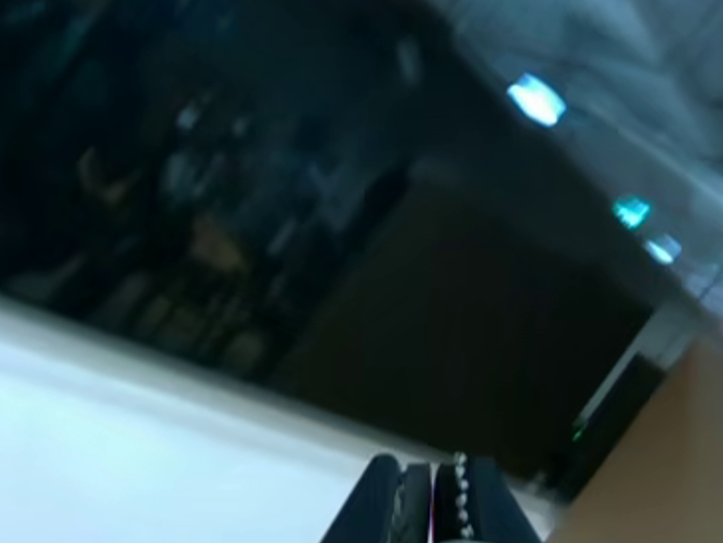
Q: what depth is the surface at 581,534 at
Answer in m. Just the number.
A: 1.018
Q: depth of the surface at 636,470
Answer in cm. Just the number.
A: 99.2
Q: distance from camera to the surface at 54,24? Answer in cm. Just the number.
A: 62.0
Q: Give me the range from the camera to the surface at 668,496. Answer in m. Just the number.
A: 0.940
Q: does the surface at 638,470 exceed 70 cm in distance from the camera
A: yes
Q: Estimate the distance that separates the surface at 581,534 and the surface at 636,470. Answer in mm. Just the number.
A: 139
